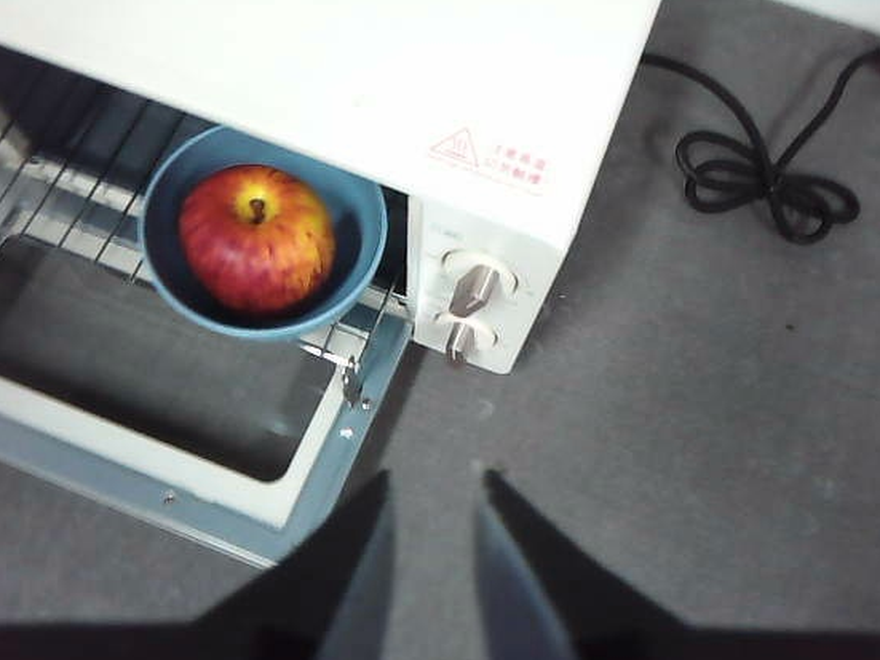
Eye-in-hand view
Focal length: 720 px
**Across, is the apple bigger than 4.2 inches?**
nope

